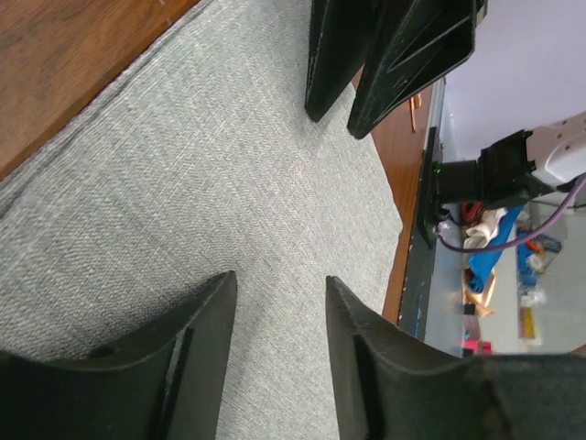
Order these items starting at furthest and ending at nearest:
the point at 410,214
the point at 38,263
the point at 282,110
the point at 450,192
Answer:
the point at 450,192 → the point at 410,214 → the point at 282,110 → the point at 38,263

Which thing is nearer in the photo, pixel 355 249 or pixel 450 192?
pixel 355 249

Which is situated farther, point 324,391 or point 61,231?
point 324,391

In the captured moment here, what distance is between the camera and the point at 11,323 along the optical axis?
8.7 cm

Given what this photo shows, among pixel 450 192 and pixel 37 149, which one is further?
pixel 450 192

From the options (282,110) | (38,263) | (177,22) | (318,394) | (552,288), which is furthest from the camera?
(552,288)

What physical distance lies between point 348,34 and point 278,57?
4.2 centimetres

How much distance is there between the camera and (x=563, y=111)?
69.2 centimetres

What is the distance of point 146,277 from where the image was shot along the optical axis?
0.12 meters

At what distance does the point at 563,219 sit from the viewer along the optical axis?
2673 millimetres

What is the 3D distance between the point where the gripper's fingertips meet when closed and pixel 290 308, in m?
0.05

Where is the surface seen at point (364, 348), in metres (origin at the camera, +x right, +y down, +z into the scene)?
(0.014, 0.027, 0.076)

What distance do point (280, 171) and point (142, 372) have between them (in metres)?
0.14

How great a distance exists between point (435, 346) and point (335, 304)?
49.0cm

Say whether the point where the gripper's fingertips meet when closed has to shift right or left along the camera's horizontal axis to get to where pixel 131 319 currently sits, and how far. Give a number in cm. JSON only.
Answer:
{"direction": "left", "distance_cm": 4.6}

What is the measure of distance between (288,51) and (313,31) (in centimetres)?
1.8

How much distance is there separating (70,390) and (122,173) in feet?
0.27

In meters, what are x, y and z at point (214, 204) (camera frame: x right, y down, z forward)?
(-0.035, -0.007, 0.147)

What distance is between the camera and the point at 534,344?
89.46 inches

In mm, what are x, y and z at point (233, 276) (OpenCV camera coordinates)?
(-27, 22, 148)

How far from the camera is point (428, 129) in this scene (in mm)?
567

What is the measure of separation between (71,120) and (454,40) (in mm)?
188

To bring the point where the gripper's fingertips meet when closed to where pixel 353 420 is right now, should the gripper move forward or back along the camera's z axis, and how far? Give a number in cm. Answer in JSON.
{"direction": "back", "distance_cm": 6.4}

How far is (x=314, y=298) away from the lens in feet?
0.70

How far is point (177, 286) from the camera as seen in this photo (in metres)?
0.13

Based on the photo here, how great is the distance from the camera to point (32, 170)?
0.09m

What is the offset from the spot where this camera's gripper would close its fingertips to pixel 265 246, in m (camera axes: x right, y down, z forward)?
(-0.008, -0.013, 0.027)
